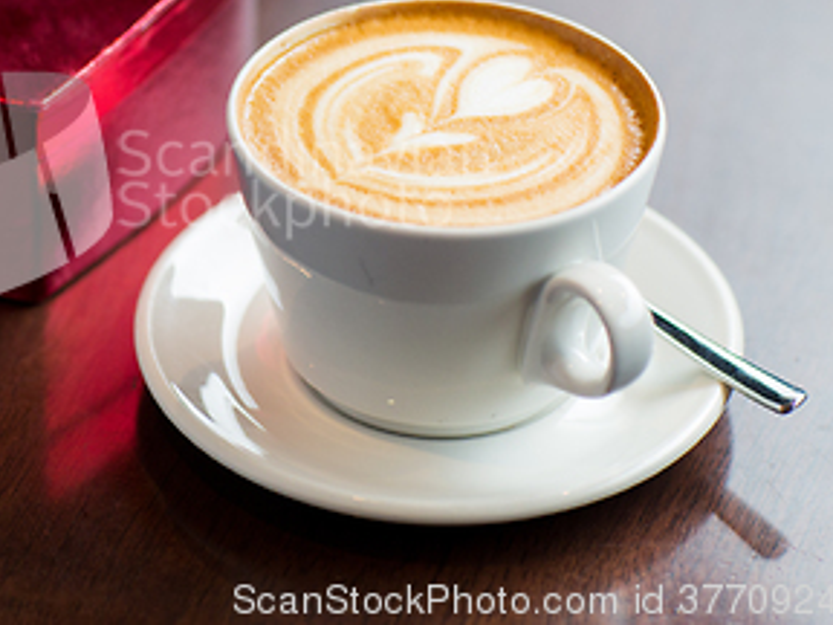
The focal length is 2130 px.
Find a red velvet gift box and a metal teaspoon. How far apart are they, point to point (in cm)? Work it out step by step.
Red velvet gift box: at (18, 4), depth ≈ 60.9 cm
Metal teaspoon: at (730, 366), depth ≈ 52.7 cm
Offset in the image plane ≈ 20.3 cm
Depth offset = 60.9 - 52.7 = 8.2 cm
Distance = √(offset in the image plane² + depth offset²) = √(20.3² + 8.2²) = 21.9 cm
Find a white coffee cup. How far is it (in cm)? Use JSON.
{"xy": [449, 287], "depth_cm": 49.6}
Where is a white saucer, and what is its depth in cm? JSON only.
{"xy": [389, 470], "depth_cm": 51.8}
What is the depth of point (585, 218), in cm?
49.2
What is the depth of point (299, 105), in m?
0.55
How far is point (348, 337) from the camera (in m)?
0.52
